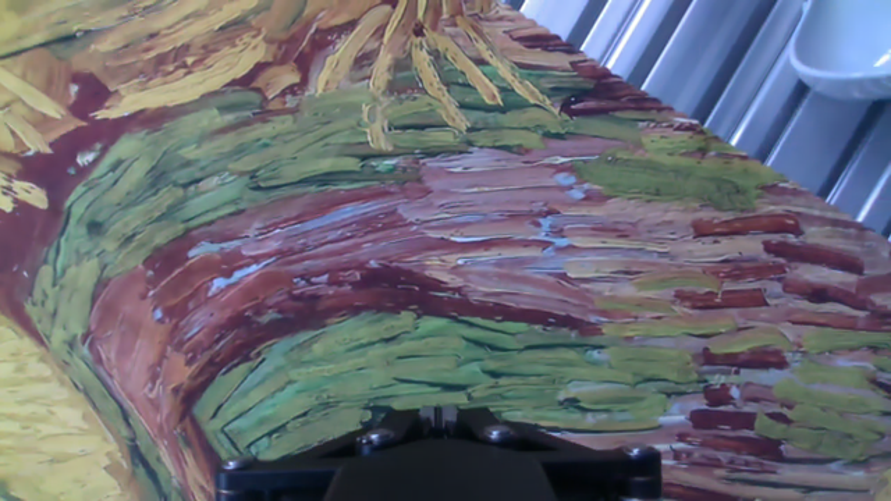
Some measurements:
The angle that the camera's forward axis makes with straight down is 3°.
